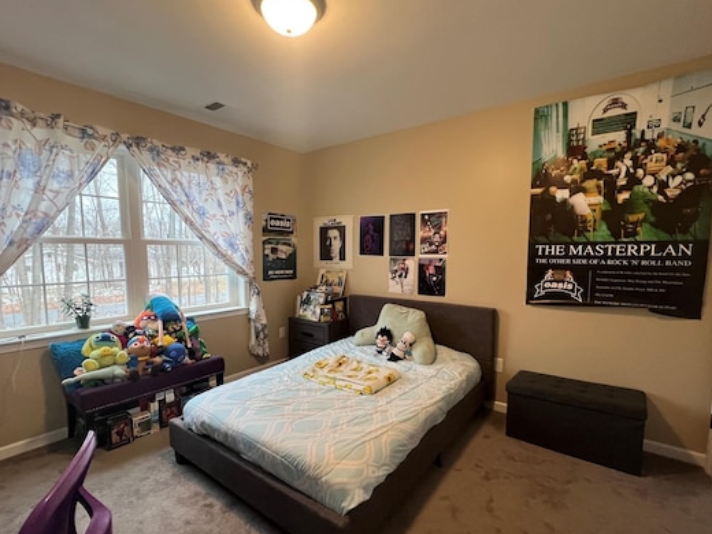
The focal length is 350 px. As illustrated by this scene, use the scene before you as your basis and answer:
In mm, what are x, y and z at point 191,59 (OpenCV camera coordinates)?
(-1000, -1246, 2203)

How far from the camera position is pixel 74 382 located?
7.21 ft

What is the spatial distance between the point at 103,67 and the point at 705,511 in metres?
4.27

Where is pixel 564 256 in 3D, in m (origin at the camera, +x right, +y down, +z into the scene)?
(1.51, -0.06, 2.54)

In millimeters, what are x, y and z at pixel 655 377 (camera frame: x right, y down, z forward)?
(1956, 729, 2259)

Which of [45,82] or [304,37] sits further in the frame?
[45,82]

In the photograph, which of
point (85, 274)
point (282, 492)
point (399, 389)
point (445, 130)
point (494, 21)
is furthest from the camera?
point (445, 130)

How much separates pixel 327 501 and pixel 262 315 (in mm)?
2345

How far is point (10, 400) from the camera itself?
2.22 m

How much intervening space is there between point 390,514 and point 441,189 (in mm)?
2474

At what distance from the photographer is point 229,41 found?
2.02m

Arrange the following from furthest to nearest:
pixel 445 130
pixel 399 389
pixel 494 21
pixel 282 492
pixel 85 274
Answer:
pixel 445 130
pixel 85 274
pixel 399 389
pixel 494 21
pixel 282 492

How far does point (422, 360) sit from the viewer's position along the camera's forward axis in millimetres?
2677

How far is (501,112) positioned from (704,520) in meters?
2.78

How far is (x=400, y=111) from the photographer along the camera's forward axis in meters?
2.99

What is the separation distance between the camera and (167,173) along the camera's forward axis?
2912 mm

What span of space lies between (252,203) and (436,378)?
7.83 ft

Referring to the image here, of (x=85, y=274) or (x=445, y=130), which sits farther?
(x=445, y=130)

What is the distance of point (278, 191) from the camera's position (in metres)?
3.86

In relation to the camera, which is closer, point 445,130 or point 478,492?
point 478,492

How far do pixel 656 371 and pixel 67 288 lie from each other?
13.5ft

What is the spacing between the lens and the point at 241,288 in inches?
142

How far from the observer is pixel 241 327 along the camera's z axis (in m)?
3.51
